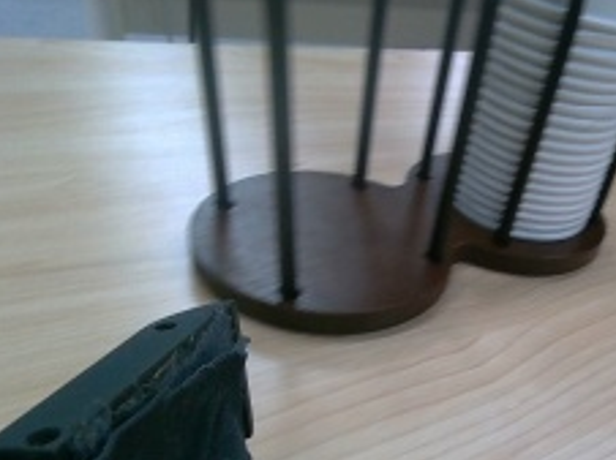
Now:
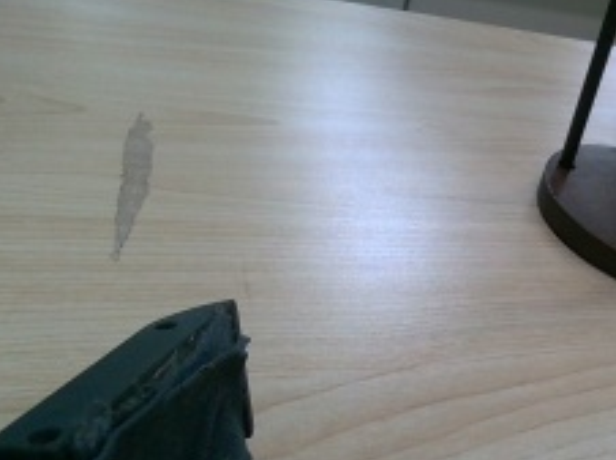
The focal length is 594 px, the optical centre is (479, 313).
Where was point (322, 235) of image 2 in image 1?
out of view
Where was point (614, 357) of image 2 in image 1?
hidden
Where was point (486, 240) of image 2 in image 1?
[107, 312]
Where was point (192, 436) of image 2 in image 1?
on the gripper
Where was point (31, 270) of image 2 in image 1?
out of view
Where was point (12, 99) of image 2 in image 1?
out of view
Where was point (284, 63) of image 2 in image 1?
out of view
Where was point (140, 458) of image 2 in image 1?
on the gripper
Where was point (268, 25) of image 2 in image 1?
out of view
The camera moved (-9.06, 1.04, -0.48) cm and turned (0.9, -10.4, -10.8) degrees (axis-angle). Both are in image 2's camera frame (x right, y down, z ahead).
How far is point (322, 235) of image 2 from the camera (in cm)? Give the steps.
Match in image 1: out of view, so can't triangulate
Estimated depth ≈ 20.4 cm
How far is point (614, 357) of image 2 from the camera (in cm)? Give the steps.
Match in image 1: hidden, so can't triangulate
Estimated depth ≈ 19.4 cm
